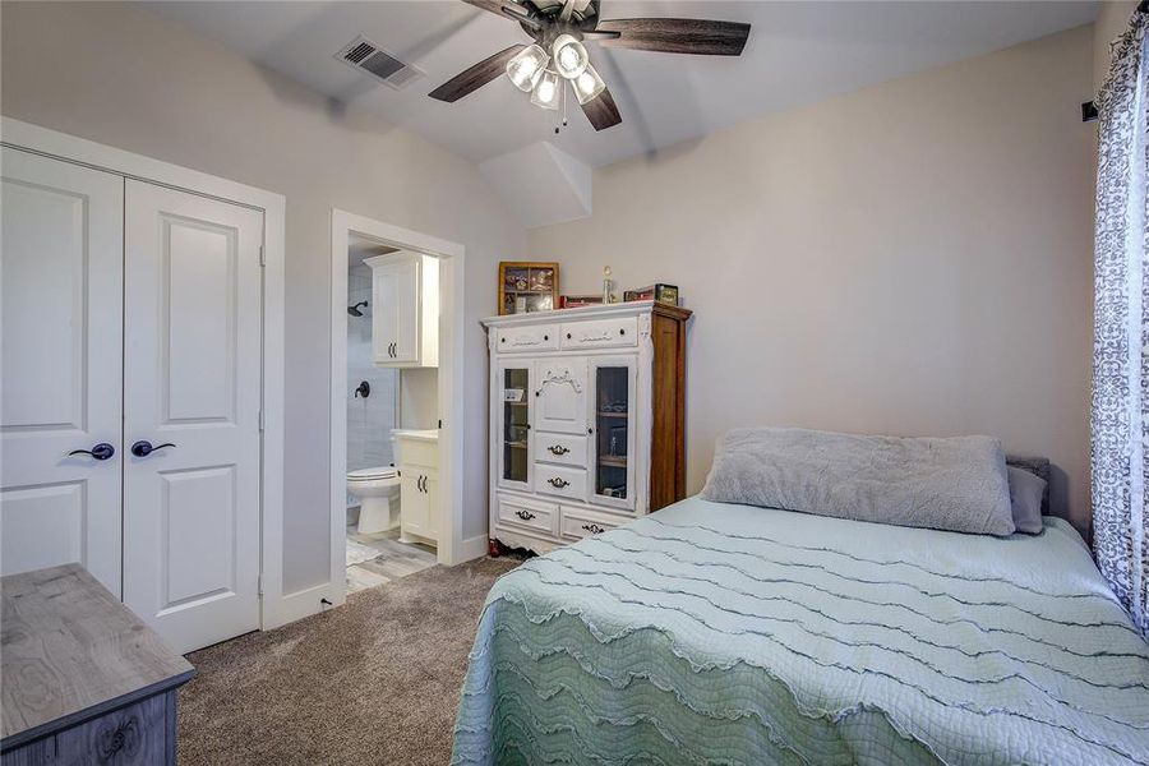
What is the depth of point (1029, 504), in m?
1.950
